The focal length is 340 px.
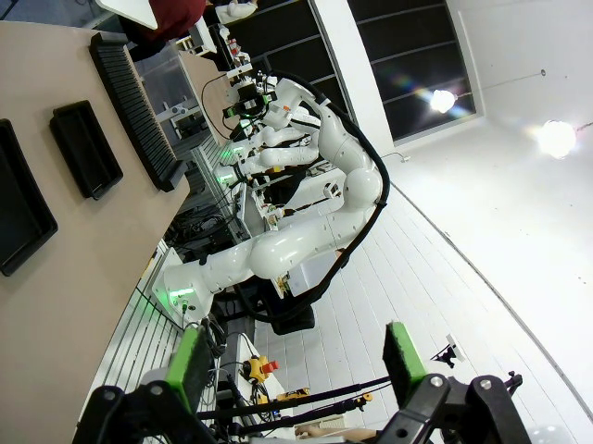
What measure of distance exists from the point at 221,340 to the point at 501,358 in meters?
1.776

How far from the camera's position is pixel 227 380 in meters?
1.041

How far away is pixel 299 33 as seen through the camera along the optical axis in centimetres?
432.9

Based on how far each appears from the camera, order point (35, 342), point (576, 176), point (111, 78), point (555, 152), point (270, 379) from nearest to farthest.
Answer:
point (35, 342) → point (111, 78) → point (270, 379) → point (576, 176) → point (555, 152)

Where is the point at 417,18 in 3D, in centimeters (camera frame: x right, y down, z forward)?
(179.3, -310.6, 410.6)

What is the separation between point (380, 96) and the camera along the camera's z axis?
4.613m

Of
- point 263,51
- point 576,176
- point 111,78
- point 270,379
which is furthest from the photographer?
point 263,51

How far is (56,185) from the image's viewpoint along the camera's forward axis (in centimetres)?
46.1

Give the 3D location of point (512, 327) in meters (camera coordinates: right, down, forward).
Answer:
(1.491, 0.708, 1.904)

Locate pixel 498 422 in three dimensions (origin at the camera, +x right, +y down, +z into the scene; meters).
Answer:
(0.058, 0.057, 0.072)

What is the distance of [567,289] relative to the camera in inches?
72.83

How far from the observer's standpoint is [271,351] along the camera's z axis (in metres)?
2.807

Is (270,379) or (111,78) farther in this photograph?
(270,379)

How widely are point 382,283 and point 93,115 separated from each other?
270.0 centimetres

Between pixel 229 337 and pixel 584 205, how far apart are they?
3.187 metres

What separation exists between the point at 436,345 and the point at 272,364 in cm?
138.0

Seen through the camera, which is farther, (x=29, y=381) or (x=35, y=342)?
(x=35, y=342)

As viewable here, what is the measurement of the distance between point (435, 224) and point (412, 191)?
2.575ft

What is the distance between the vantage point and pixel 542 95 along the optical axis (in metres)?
3.088

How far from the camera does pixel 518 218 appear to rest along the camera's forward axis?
265.6 centimetres

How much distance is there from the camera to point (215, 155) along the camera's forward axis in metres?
2.154

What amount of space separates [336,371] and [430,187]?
8.097 ft

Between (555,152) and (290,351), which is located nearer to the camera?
(290,351)
